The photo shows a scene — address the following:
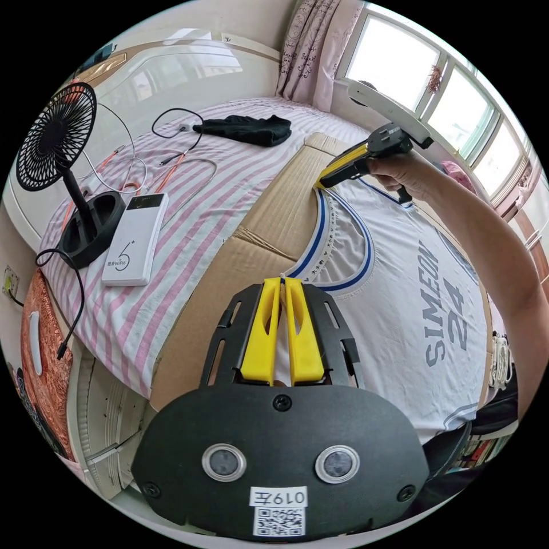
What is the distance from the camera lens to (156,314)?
0.734 ft

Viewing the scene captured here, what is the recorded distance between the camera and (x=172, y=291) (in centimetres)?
24.8

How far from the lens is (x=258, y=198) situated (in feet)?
1.17

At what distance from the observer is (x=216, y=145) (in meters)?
0.46

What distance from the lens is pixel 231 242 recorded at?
0.28m

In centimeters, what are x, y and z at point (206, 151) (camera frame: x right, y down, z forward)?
(-24.6, -45.0, 43.4)

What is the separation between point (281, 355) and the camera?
0.21 metres

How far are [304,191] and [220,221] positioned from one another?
0.24 m

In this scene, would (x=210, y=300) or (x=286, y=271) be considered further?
(x=286, y=271)

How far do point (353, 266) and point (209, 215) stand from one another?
33.3 cm

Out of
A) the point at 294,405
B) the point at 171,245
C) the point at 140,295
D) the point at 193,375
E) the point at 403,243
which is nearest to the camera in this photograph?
the point at 294,405

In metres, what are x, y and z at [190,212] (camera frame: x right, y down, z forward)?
(-0.200, -0.155, 0.328)

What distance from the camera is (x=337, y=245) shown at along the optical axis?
0.32m

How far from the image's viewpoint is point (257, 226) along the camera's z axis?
0.31 metres

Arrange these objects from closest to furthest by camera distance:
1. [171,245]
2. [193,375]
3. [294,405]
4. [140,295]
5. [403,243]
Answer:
1. [294,405]
2. [193,375]
3. [140,295]
4. [171,245]
5. [403,243]

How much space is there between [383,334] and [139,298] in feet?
1.51

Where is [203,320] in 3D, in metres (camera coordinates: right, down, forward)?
(-0.109, 0.063, 0.223)

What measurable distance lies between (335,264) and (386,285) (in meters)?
0.13

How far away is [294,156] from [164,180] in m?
0.46

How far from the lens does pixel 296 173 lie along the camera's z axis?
0.43 metres

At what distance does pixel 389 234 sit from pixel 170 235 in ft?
1.86

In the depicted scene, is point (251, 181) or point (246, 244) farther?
point (251, 181)

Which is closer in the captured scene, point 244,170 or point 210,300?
point 210,300
